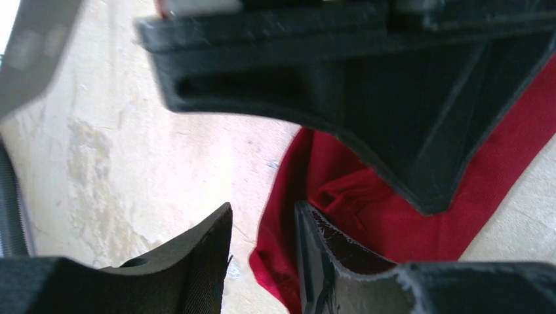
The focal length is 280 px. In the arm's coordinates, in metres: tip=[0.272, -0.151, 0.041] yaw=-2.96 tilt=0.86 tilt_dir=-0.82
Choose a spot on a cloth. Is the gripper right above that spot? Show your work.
Cloth: at (323, 176)
Where the gripper would land: (275, 203)
Gap right in the image ≈ 0.024 m
Gap up in the image ≈ 0.017 m
Image right, in the arm's axes = (cos(yaw), sin(yaw)) = (cos(-2.96), sin(-2.96)) = (-0.984, -0.181)
Image up, in the arm's axes = (-sin(yaw), cos(yaw)) = (0.181, -0.984)
Move = gap right · image right + gap up · image up = 0.024 · (-0.984, -0.181) + 0.017 · (0.181, -0.984) = (-0.021, -0.021) m
New position = tip + move = (0.272, -0.151) + (-0.021, -0.021) = (0.251, -0.172) m
Distance to move = √((-0.021)² + (-0.021)²) = 0.030 m
Lined up (within 0.02 m)? 0.030 ≥ 0.02, so no
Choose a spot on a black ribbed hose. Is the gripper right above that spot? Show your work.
Black ribbed hose: at (8, 190)
Where the gripper would land: (275, 203)
Gap right in the image ≈ -0.430 m
Gap up in the image ≈ -0.052 m (measured in the arm's xy plane; from this camera angle, the point appears above the landing spot)
Image right, in the arm's axes = (cos(yaw), sin(yaw)) = (cos(-2.96), sin(-2.96)) = (-0.984, -0.181)
Image up, in the arm's axes = (-sin(yaw), cos(yaw)) = (0.181, -0.984)
Move = gap right · image right + gap up · image up = -0.430 · (-0.984, -0.181) + (-0.052) · (0.181, -0.984) = (0.414, 0.129) m
New position = tip + move = (0.272, -0.151) + (0.414, 0.129) = (0.686, -0.022) m
Distance to move = √(0.414² + 0.129²) = 0.434 m
Lined up (within 0.02 m)? 0.434 ≥ 0.02, so no
